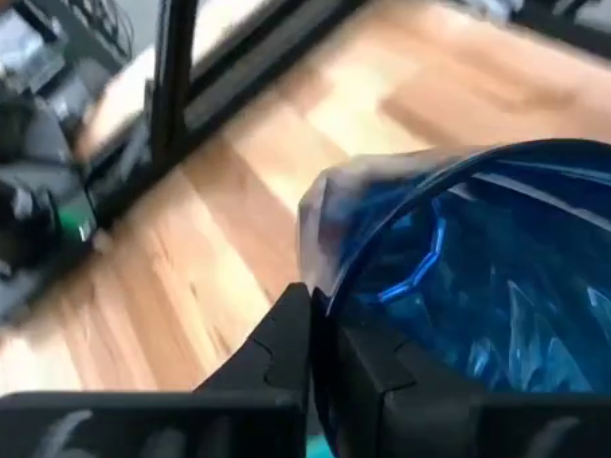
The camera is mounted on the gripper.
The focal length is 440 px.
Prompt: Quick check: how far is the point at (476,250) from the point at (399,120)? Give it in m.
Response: 0.157 meters

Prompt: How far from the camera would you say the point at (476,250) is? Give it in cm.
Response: 12.9 centimeters

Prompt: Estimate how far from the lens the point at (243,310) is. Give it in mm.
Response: 251 millimeters

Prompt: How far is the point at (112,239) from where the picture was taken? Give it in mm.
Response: 325 millimeters

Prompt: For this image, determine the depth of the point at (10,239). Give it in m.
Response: 0.303 meters

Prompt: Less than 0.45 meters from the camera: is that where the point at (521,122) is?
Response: yes

